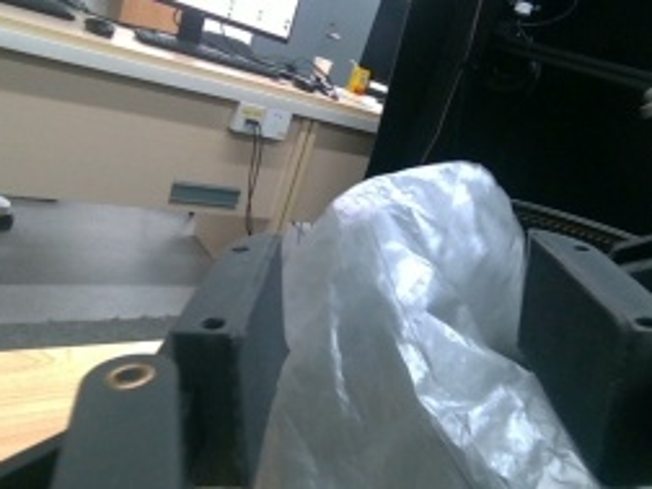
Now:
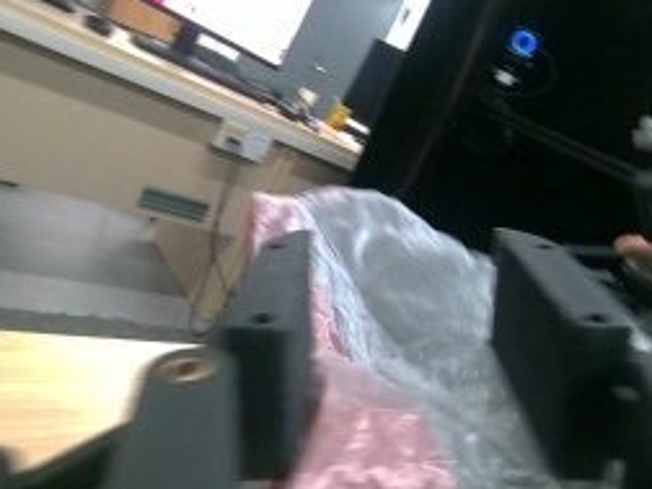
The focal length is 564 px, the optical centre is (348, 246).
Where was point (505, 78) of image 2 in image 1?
[524, 8]
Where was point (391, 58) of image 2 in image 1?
[403, 10]
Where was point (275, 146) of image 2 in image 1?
[296, 120]
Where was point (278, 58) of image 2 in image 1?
[284, 30]
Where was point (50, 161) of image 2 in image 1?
[77, 172]
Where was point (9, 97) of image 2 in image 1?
[25, 114]
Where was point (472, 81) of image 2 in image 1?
[487, 19]
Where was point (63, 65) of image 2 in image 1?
[71, 74]
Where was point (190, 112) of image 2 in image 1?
[204, 100]
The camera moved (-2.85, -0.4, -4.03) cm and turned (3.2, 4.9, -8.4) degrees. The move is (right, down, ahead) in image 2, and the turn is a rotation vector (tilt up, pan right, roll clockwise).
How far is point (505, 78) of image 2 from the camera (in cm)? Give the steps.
Same point in image 1: (524, 8)
Lens distortion: small
Corrected for the turn = (524, 8) rotated by (-3.2, -4.9, 8.4) degrees = (498, 73)
Shift in x = 498 − 505 = -7 px, too small to triangulate
Depth by eye ≈ 161.1 cm
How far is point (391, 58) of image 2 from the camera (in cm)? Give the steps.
Same point in image 1: (403, 10)
Lens distortion: small
Corrected for the turn = (403, 10) rotated by (-3.2, -4.9, 8.4) degrees = (385, 54)
Shift in x = 385 − 391 = -6 px, too small to triangulate
Depth by eye ≈ 239.1 cm
